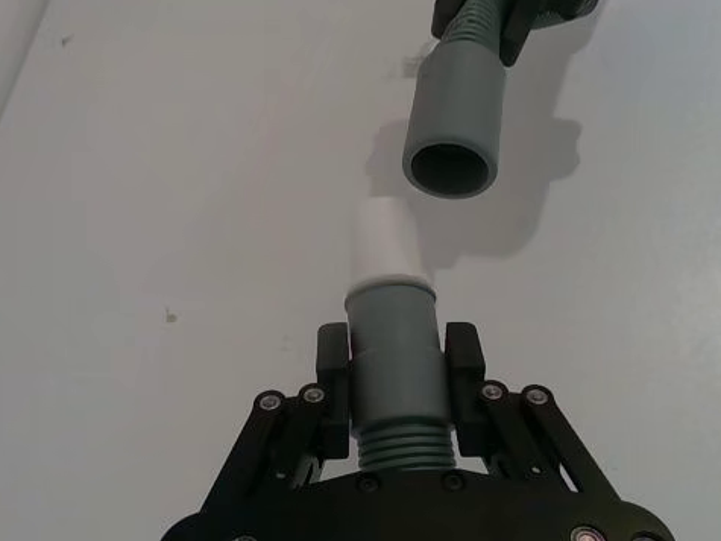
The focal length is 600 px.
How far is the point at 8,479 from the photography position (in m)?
0.231

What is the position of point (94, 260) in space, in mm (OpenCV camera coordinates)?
(-130, -5, 296)

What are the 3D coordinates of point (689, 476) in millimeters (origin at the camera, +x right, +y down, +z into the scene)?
(108, 68, 192)

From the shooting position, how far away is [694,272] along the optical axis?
9.24 inches

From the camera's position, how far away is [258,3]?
419 mm

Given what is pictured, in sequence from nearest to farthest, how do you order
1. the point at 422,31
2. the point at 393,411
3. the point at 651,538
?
1. the point at 651,538
2. the point at 393,411
3. the point at 422,31

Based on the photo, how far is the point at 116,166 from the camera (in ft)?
1.113

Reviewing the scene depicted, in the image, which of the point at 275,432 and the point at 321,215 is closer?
the point at 275,432

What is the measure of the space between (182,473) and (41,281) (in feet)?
0.441

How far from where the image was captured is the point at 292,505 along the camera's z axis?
111 millimetres

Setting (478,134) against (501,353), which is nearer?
(478,134)

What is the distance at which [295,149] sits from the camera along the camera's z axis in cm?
32.3

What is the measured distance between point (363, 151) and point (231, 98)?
0.332 feet

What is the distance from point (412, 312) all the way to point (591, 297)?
0.111 meters

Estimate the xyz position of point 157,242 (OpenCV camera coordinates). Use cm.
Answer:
(-10.0, -1.4, 29.7)

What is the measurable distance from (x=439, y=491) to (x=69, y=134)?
0.342 metres

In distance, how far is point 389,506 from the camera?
10.9cm

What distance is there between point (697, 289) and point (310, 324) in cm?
15.6

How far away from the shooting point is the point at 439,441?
14.4 cm

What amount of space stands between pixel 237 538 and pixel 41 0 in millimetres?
529

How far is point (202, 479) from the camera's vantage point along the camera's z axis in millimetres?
218

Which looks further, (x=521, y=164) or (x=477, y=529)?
(x=521, y=164)

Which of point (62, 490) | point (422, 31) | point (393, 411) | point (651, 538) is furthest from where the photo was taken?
point (422, 31)
